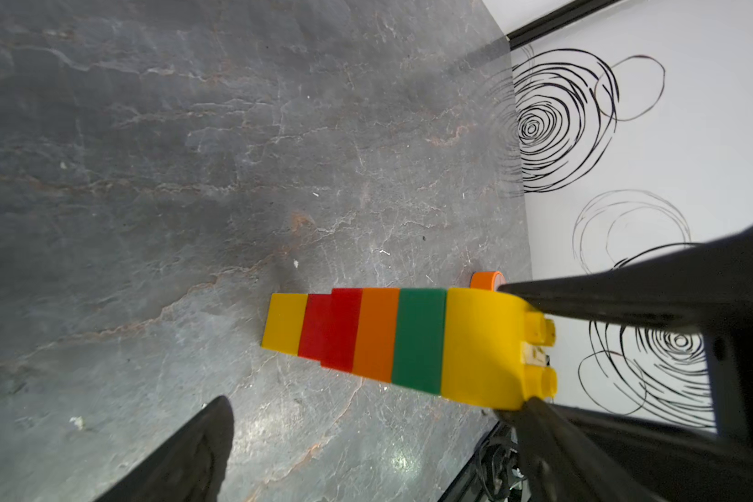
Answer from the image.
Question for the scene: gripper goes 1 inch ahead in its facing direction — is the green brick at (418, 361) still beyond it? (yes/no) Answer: no
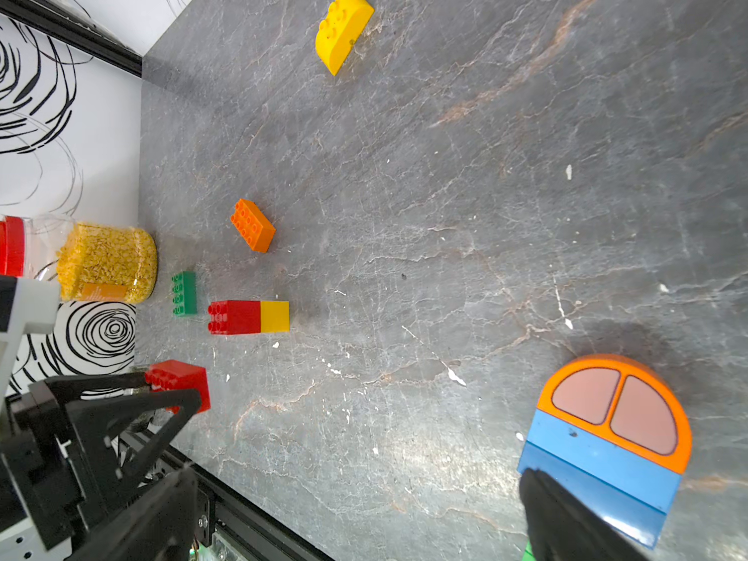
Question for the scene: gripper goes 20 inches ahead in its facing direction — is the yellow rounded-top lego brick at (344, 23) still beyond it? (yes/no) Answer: no
